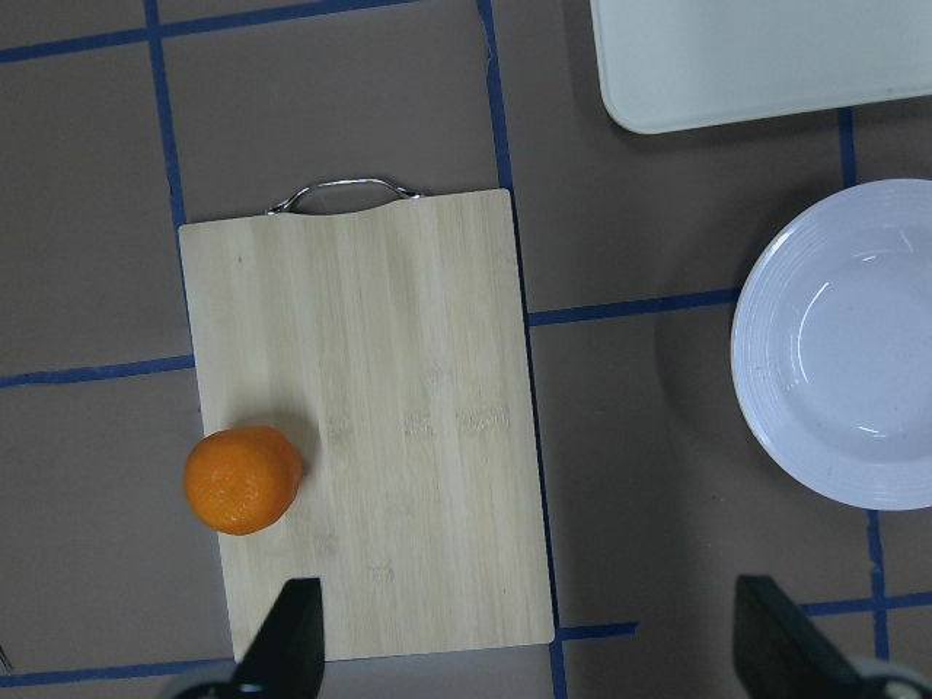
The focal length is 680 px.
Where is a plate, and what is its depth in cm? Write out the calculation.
Position in the image: (833, 316)
Edges: (831, 197), (831, 497)
Size in pixels = 497 - 197 = 300 px
Real size: about 20.4 cm
Depth = focal length * real size / size in pixels = 680 * 20.4 / 300 = 46.2 cm
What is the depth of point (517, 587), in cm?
50.4
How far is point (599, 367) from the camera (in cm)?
49.7
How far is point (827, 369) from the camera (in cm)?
48.1
